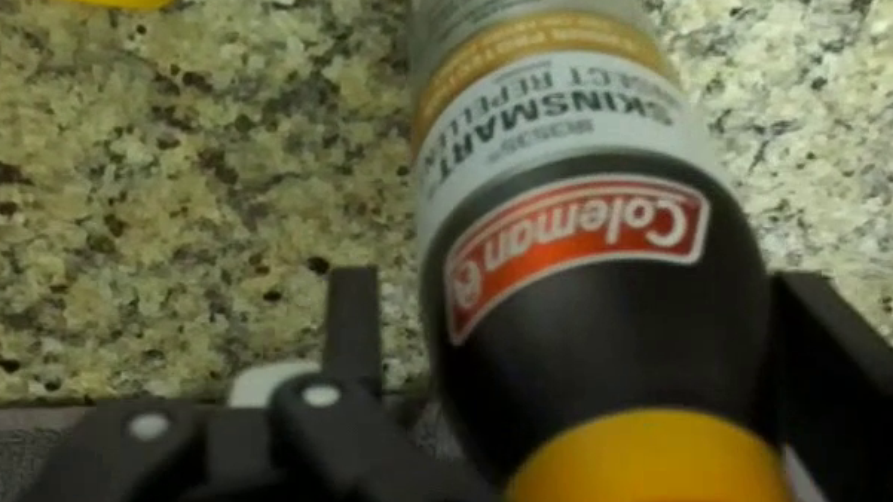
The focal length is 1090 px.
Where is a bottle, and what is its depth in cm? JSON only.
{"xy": [596, 288], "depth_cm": 13.6}
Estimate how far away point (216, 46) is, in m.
0.27
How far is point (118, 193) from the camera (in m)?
0.29
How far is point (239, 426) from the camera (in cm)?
12.4
